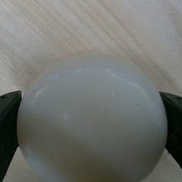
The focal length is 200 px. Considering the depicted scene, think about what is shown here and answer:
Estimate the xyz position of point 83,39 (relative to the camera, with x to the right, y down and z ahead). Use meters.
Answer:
(-0.004, -0.027, 0.103)

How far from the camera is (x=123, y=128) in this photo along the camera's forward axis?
0.08 meters

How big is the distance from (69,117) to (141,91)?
0.03 m

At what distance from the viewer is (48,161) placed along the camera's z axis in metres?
0.08

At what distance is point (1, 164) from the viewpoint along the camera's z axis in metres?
0.07

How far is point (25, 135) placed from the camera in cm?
7.9

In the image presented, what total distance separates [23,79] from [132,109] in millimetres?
64

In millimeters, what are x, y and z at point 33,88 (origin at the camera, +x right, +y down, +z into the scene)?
(-23, -1, 76)

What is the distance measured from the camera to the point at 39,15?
98 millimetres

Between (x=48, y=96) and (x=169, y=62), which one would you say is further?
(x=169, y=62)

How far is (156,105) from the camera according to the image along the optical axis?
7.9cm

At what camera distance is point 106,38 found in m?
0.10

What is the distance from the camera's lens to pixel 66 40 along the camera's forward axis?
103 mm

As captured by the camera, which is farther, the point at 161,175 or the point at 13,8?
the point at 161,175

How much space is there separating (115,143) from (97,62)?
0.109ft

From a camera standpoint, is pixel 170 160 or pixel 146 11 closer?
pixel 146 11
